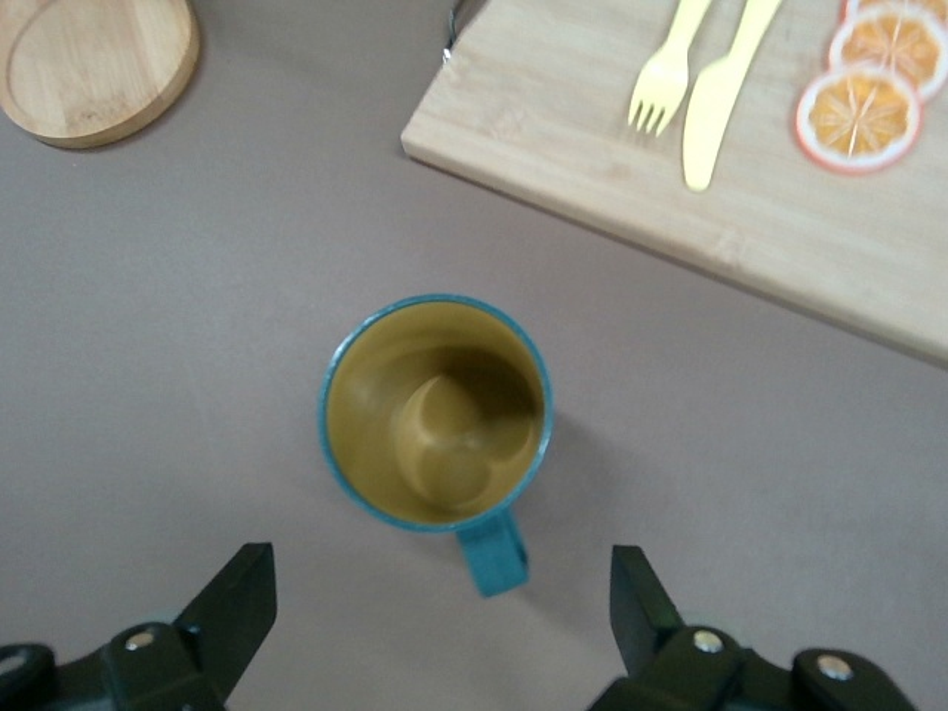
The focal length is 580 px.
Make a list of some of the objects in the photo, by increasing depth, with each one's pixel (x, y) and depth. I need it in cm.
- orange slice: [858, 119], 28.8 cm
- blue mug: [436, 414], 29.1 cm
- orange slice: [908, 40], 29.4 cm
- yellow knife: [711, 102], 30.1 cm
- yellow fork: [662, 83], 30.4 cm
- wooden cutting board: [529, 104], 31.8 cm
- wooden cutting board: [77, 73], 36.9 cm

